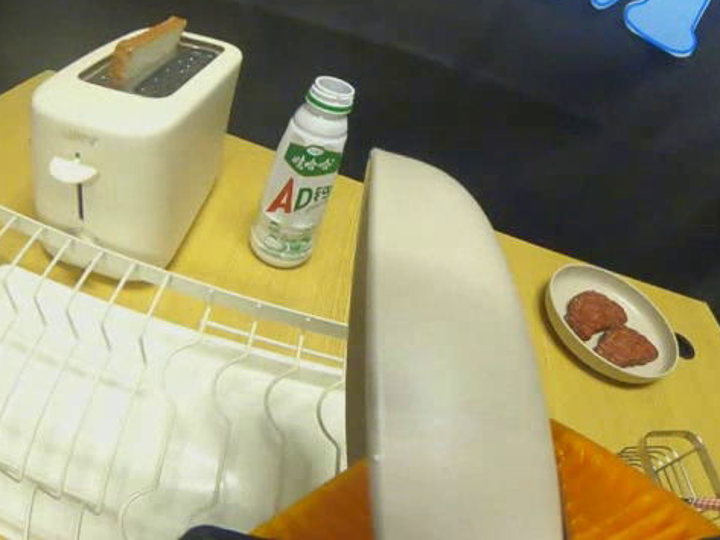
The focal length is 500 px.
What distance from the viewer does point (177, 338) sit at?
0.350 meters

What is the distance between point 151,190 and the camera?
0.328 meters

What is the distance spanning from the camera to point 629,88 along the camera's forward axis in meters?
0.624

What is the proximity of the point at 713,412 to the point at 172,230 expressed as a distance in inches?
24.09

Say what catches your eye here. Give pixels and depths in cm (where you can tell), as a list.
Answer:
- small shallow dish (611,324): 51.0 cm
- small wire basket (673,464)
- cream toaster (134,148): 29.7 cm
- wooden table (239,250): 45.4 cm
- small plastic bottle (303,172): 38.6 cm
- plate (451,425)

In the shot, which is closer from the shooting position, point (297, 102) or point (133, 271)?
point (133, 271)

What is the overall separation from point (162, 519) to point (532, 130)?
70.3 centimetres

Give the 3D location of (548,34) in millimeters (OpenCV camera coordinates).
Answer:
(243, -375, 579)

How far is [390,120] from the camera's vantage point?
0.674m

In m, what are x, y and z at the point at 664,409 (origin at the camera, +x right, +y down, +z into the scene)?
(0.315, 0.185, 0.448)

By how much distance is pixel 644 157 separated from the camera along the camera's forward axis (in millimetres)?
694

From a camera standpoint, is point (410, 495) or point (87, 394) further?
point (87, 394)

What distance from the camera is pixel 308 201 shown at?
1.332ft

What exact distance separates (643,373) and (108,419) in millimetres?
499

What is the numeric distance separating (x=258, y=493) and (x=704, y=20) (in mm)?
873

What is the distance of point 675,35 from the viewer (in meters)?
0.561

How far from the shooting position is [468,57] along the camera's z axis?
0.608 metres
